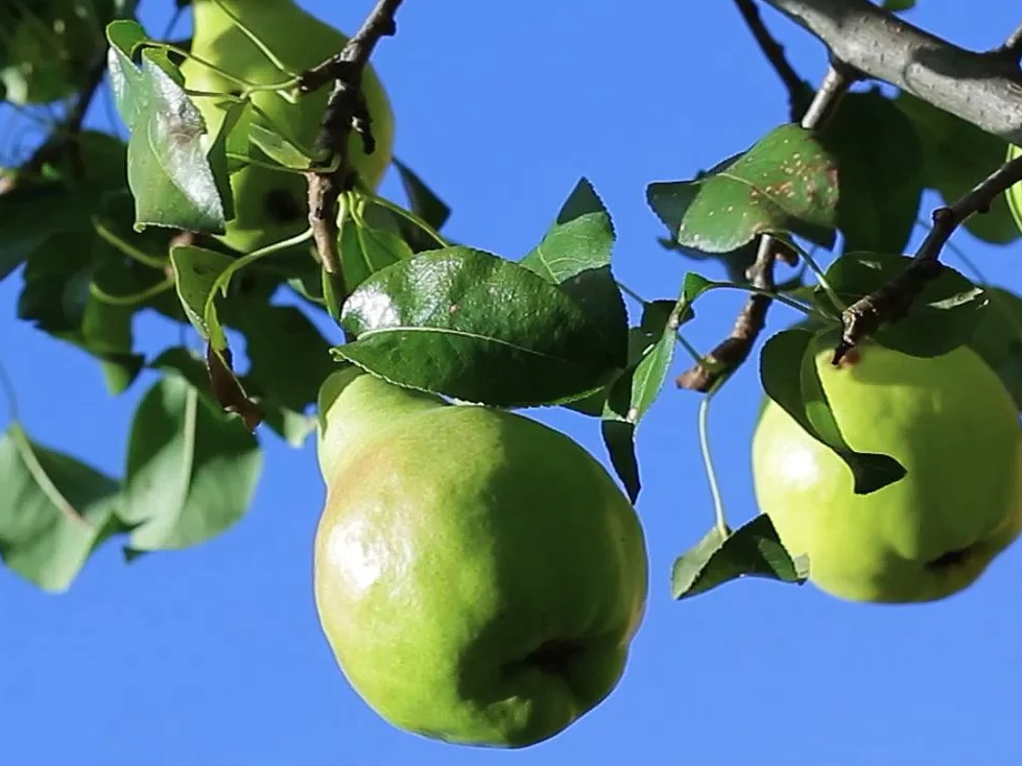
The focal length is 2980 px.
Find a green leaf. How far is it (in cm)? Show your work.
Pixel: (480, 330)
Opposite edges: (342, 308), (621, 354)
Size in pixels = sqrt((621 - 342)**2 + (354 - 308)**2) = 283 px
Real size ~ 6.1 cm
Depth = focal length * real size / size in pixels = 2980 * 6.1 / 283 = 64.2 cm
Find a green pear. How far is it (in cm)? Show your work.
Pixel: (472, 566)
Opposite edges: (332, 374), (575, 717)
Size in pixels = sqrt((575 - 332)**2 + (717 - 374)**2) = 420 px
Real size ~ 9.3 cm
Depth = focal length * real size / size in pixels = 2980 * 9.3 / 420 = 66.0 cm
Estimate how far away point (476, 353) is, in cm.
64.2
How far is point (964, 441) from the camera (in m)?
0.800
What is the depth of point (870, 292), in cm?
70.6
